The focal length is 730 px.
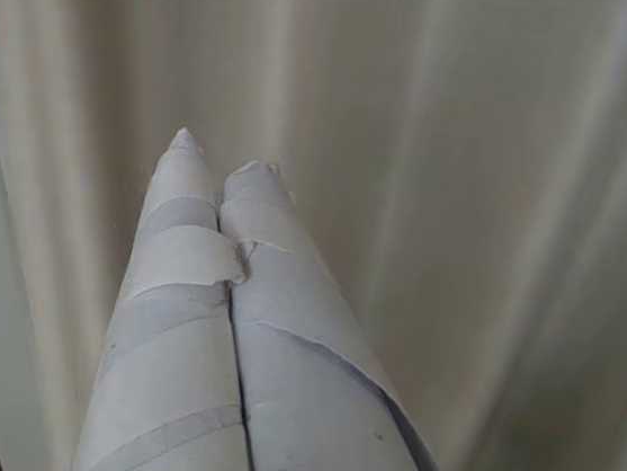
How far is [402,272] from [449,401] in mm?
261

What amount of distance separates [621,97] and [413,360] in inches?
15.29

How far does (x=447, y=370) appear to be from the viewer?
94.4 cm

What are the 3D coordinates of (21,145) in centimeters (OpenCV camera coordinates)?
(-25.8, -8.0, 60.8)

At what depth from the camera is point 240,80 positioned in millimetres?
655

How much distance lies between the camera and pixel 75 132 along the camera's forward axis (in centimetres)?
66.5

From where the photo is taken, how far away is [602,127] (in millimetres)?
709

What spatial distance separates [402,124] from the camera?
69.8 centimetres

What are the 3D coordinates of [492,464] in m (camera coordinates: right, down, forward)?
(0.229, 0.306, 1.029)

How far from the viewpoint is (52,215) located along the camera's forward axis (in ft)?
2.251

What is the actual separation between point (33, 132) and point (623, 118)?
516mm

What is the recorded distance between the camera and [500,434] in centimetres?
98.9

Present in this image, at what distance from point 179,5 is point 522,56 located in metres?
0.295

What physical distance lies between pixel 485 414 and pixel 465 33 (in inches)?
20.71

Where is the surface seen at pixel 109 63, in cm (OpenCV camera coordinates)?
(-18.4, -15.6, 63.5)

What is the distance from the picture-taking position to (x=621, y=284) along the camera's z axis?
2.672 ft

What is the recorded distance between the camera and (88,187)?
28.08 inches

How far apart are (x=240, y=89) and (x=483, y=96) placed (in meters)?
0.213
